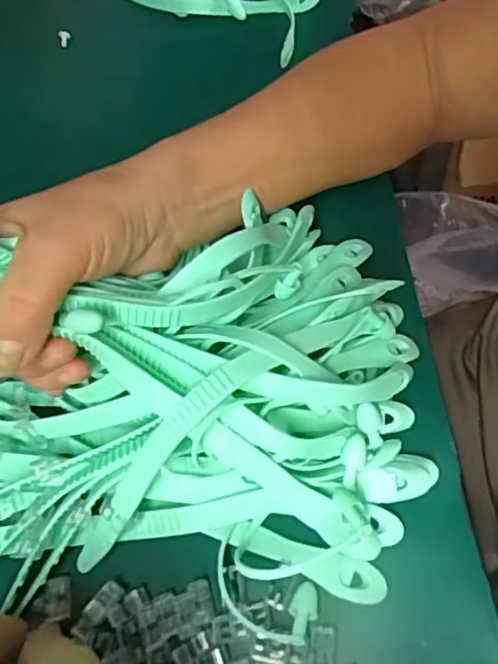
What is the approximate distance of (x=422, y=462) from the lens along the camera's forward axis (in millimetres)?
275

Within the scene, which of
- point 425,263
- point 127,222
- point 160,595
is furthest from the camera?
point 425,263

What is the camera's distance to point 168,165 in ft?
0.877

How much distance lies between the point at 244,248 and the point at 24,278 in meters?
0.092

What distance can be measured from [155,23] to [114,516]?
1.212 ft

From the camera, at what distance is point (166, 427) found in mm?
255

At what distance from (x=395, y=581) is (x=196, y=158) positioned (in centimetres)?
21.1

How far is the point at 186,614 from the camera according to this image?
0.273m

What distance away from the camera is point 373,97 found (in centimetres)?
30.0

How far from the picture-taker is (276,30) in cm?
43.7

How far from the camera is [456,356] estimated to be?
449 mm

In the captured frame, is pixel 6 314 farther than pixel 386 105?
No

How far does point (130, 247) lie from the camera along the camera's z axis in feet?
0.850

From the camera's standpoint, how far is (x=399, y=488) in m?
0.274

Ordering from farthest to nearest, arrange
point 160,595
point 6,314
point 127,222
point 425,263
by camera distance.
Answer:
1. point 425,263
2. point 160,595
3. point 127,222
4. point 6,314

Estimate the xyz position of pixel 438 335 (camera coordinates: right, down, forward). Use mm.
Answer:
(160, 2, 479)

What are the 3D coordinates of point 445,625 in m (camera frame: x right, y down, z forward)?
(0.085, 0.124, 0.256)

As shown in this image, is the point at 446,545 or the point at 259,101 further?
the point at 259,101

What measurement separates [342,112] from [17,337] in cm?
19.0

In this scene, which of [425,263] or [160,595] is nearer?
[160,595]

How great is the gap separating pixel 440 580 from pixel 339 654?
5.3cm

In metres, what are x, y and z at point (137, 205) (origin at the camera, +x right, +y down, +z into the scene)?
(-0.047, -0.056, 0.256)

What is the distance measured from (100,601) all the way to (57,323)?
12.2cm
